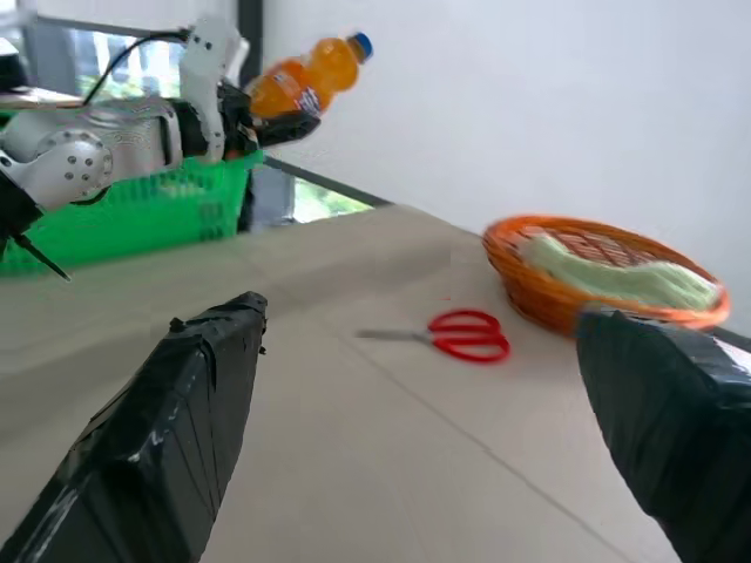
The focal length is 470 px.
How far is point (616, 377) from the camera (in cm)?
8.2
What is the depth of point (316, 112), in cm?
45.6
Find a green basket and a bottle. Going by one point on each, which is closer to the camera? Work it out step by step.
Green basket: at (191, 204), depth ≈ 61.5 cm
Bottle: at (300, 82), depth ≈ 44.4 cm
Depths: 44.4 < 61.5
Closer: bottle
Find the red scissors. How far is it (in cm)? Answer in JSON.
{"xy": [460, 337], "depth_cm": 48.6}
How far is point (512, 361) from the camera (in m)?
0.47
